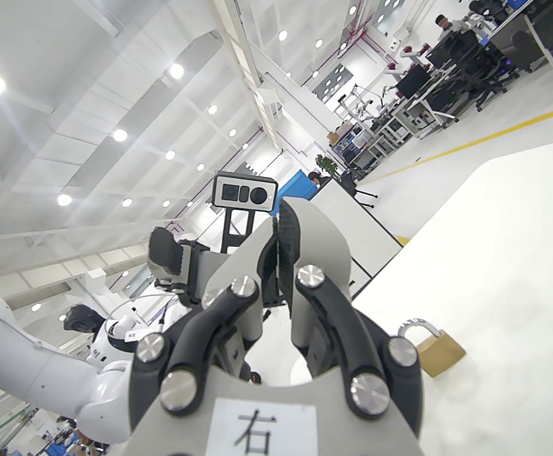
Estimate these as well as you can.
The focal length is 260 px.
Which is further into the scene, point (339, 38) or point (179, 275)?
point (339, 38)
Which is further into the scene, point (351, 7) or point (511, 399)?
point (351, 7)
Which is further into the scene, point (367, 38) or point (360, 255)?
point (367, 38)
